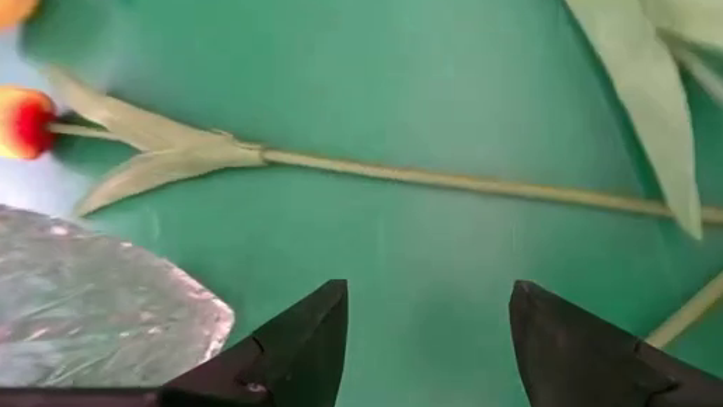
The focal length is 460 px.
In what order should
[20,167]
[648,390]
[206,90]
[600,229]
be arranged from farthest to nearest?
[20,167] > [206,90] > [600,229] > [648,390]

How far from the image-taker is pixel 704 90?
11.2cm

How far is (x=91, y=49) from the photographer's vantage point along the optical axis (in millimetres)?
217

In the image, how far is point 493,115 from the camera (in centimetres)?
13.9

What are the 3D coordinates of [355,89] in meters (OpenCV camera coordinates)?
(-0.002, -0.040, 0.160)

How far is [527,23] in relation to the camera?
139mm

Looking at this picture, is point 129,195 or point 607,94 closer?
point 607,94

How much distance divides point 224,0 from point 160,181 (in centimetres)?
7.7

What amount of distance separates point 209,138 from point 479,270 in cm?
11.2

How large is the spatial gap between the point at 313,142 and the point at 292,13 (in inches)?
2.05

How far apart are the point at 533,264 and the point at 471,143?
4.1cm

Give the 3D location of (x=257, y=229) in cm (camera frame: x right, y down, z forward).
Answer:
(-3.8, 1.0, 16.9)

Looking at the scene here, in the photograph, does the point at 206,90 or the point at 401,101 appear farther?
the point at 206,90

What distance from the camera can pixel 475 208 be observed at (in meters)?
0.14

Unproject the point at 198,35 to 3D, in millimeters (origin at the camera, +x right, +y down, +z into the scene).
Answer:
(-67, -69, 193)

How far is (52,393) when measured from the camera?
0.118ft

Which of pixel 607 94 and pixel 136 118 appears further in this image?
pixel 136 118

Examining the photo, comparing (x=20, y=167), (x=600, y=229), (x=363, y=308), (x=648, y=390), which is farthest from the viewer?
(x=20, y=167)

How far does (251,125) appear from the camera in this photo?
0.18 metres

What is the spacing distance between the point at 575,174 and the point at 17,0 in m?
0.26

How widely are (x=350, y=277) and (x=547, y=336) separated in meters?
0.08

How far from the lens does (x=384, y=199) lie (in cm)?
15.0

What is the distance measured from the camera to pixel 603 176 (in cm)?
12.5
